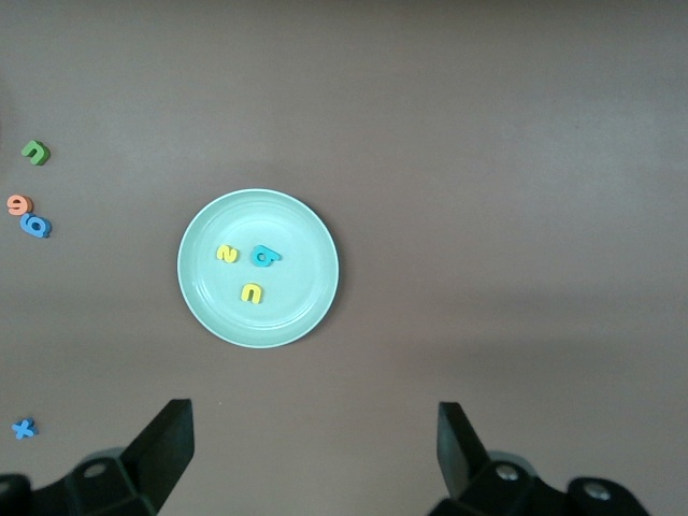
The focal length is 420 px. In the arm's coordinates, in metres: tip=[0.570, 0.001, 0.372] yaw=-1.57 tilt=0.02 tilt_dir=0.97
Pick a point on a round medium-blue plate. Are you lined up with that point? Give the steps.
Round medium-blue plate: pixel (247, 219)
Where the gripper would land: (341, 276)
Offset right in the picture: about -0.117 m
Offset up in the picture: about 0.074 m
Picture right, in the arm's axes = (cos(yaw), sin(yaw)) = (cos(-1.57), sin(-1.57)) = (0.001, -1.000)
Picture up, in the arm's axes = (-sin(yaw), cos(yaw)) = (1.000, 0.001)
Move = offset right * picture right + offset up * picture up = -0.117 * (0.001, -1.000) + 0.074 * (1.000, 0.001) = (0.074, 0.117) m
Goal = tip + move = (0.570, 0.001) + (0.074, 0.117) = (0.644, 0.118) m
Distance to move = sqrt(0.074^2 + 0.117^2) = 0.138 m
Lined up (within 0.02 m)? 0.138 >= 0.02, so no
